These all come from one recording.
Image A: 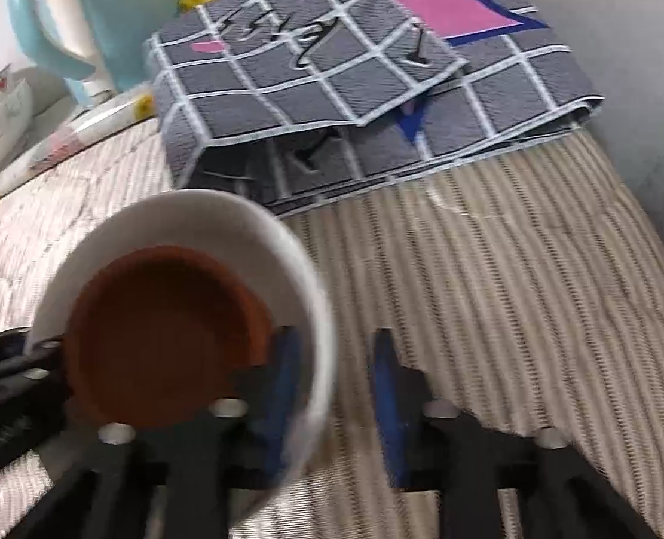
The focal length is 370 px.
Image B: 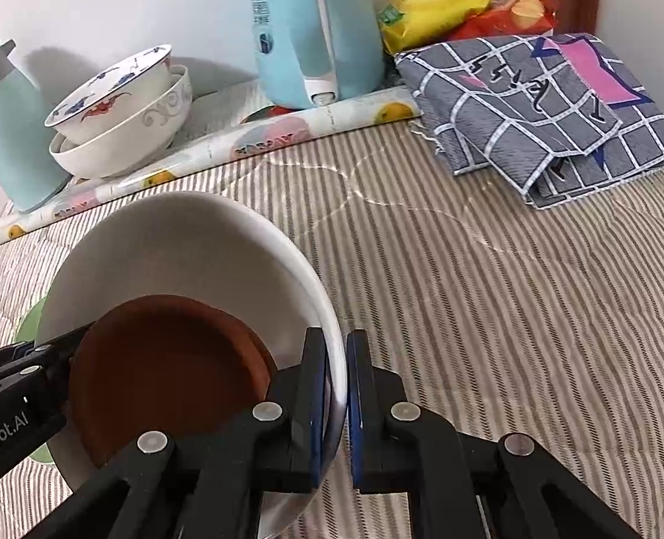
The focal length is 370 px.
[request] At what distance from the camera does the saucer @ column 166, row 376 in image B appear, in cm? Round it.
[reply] Approximately 11 cm.
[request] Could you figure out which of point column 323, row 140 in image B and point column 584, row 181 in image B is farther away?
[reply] Point column 323, row 140 in image B is the more distant one.
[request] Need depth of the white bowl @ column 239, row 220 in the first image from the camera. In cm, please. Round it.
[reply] I'd estimate 12 cm.
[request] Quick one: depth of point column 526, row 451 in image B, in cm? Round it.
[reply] 6 cm.
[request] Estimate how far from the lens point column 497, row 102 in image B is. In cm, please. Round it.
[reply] About 26 cm.
